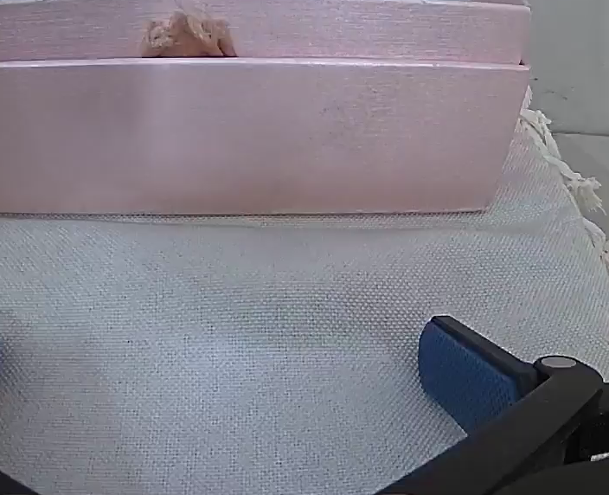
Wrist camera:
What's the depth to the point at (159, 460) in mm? Somewhere near 130 millimetres.
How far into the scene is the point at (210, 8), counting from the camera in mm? Somewhere near 145 millimetres.
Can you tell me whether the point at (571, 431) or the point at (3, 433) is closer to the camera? The point at (571, 431) is the nearer one.
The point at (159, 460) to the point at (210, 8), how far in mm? My estimate is 104 millimetres.
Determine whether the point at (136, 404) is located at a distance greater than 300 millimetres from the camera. no
